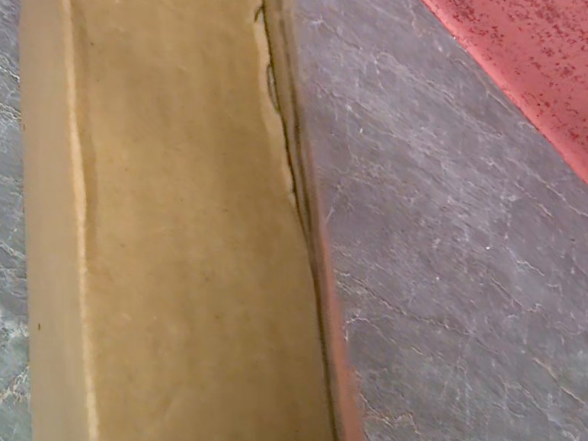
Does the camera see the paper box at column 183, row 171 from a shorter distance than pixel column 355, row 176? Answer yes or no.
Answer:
yes
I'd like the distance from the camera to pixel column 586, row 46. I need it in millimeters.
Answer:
457 mm, roughly.
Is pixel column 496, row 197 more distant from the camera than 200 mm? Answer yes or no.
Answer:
yes
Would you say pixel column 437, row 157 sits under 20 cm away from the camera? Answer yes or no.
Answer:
no
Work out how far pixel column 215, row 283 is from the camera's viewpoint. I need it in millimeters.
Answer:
I'd say 100 mm.
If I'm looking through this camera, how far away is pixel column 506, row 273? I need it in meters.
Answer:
It's roughly 0.419 m from the lens.
